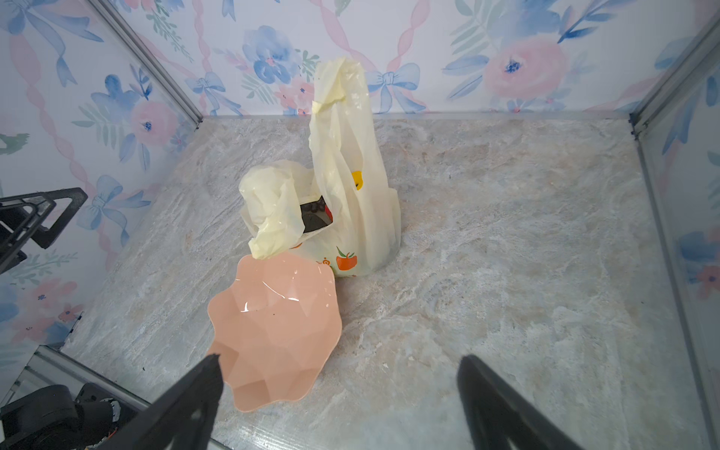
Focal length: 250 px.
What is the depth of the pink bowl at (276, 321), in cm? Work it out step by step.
Physical span ≈ 23.1 cm
Edges: (214, 339), (340, 318)
Apparent span = √((340 − 214)² + (339 − 318)²) = 128 px
Depth = focal length × physical span / apparent span = 250 × 23.1 / 128 = 45.1 cm
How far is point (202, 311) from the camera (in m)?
0.54
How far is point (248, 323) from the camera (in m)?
0.48
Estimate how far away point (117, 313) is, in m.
0.59
